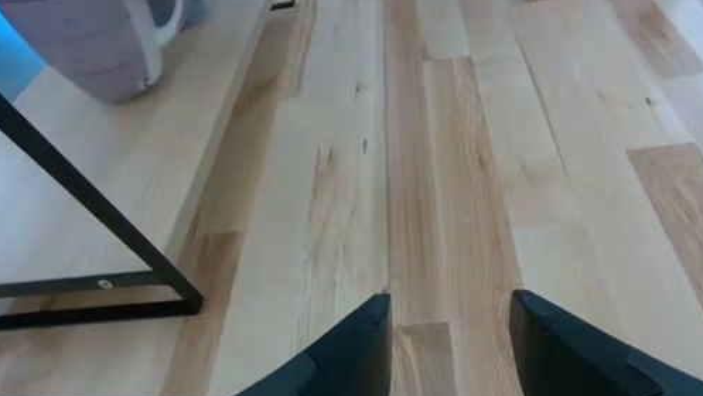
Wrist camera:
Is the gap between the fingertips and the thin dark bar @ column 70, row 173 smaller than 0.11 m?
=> No
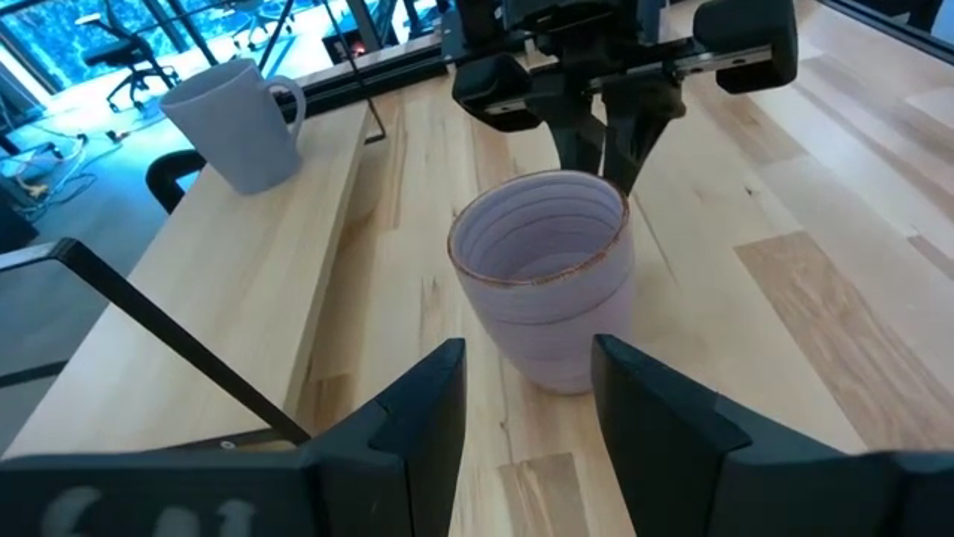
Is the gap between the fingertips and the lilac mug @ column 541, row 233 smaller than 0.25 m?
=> Yes
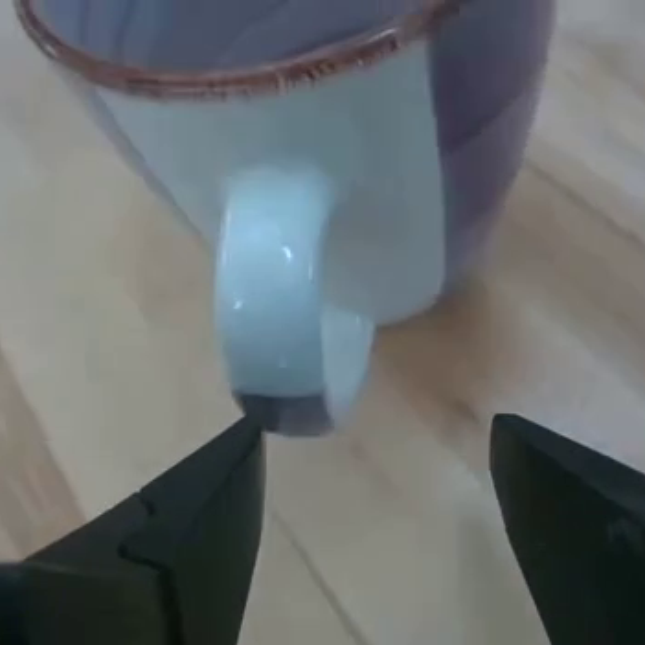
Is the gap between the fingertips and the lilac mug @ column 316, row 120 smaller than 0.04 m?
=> No
